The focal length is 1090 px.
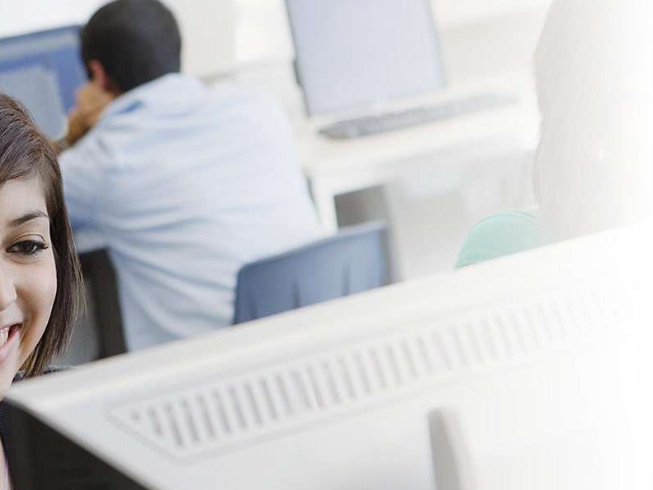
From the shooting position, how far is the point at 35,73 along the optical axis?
269cm

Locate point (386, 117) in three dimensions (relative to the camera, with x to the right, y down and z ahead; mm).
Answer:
(155, -336, 2921)

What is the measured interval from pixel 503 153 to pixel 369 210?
66 centimetres

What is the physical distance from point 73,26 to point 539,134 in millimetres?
1868

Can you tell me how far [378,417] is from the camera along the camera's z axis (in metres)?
0.45

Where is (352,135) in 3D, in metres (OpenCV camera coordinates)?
(0.06, -0.28, 2.84)

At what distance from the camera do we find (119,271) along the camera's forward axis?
2178 millimetres

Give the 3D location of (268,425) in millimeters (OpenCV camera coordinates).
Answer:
(-23, 70, 425)

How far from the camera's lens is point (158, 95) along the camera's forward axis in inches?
82.2

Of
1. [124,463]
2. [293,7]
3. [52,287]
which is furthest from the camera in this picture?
[293,7]

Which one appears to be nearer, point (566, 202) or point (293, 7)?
point (566, 202)

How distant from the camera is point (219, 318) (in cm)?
207

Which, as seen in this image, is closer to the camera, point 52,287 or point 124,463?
point 124,463

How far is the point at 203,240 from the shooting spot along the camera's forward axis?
2038mm

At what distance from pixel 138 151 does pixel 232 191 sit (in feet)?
0.64

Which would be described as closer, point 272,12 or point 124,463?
point 124,463

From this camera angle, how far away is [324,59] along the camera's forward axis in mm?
2957

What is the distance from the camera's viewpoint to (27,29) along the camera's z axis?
3373 mm

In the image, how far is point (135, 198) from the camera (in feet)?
6.70

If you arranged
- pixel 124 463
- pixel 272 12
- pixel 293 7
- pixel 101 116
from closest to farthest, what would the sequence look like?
1. pixel 124 463
2. pixel 101 116
3. pixel 293 7
4. pixel 272 12

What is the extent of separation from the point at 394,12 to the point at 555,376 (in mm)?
2614

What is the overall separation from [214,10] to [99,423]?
3241mm

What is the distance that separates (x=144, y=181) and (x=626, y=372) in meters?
1.62
